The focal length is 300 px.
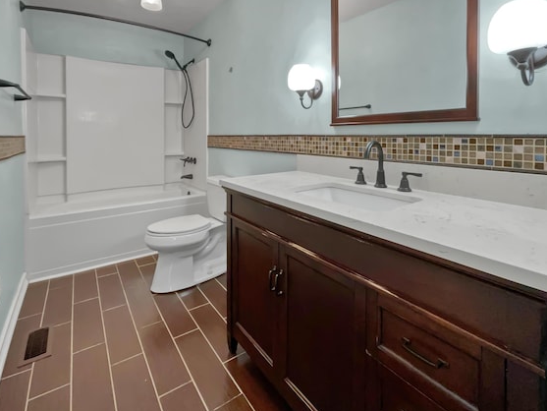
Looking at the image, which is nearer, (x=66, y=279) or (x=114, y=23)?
(x=66, y=279)

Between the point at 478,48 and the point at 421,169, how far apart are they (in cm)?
48

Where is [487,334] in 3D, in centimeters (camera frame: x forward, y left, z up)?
(61, -41, -25)

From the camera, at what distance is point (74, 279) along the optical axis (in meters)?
2.38

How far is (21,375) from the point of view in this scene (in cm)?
141

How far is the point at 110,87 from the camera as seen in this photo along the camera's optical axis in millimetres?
3168

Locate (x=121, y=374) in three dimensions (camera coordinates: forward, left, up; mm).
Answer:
(1452, 733, -807)

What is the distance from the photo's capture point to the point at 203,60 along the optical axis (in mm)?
3070

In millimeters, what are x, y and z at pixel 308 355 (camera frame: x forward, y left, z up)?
(1073, -121, -519)

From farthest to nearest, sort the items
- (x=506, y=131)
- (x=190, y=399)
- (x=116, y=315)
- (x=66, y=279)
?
(x=66, y=279), (x=116, y=315), (x=190, y=399), (x=506, y=131)

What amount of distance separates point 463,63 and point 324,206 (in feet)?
2.68

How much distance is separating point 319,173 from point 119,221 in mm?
1920

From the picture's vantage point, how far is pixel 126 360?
1541 mm

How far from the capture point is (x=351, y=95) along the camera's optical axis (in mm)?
1588

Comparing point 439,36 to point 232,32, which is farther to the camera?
point 232,32

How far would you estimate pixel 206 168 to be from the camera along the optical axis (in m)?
3.16

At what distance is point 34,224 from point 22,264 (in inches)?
12.7

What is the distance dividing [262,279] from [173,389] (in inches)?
26.2

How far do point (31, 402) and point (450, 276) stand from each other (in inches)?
65.9

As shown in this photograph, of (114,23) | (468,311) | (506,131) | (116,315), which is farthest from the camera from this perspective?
(114,23)

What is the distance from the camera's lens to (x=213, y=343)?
1.69 metres

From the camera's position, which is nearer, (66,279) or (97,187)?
(66,279)

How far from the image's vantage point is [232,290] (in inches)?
60.2
